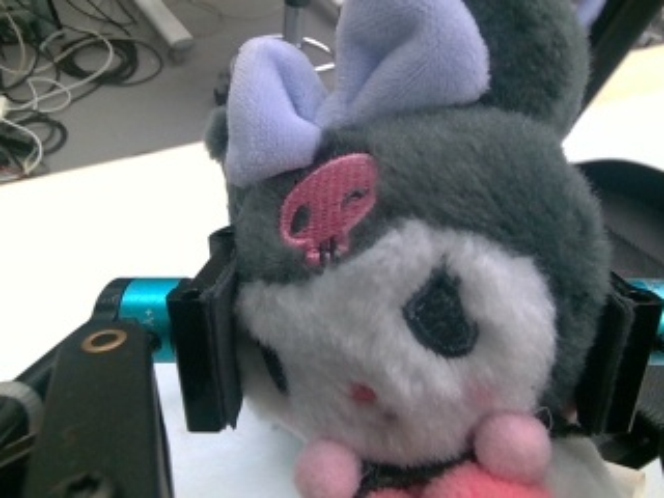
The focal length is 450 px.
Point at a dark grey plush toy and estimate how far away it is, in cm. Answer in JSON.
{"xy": [424, 245], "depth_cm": 7.2}
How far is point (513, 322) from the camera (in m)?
0.071
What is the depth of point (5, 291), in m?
0.213
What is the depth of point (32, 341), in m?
0.202
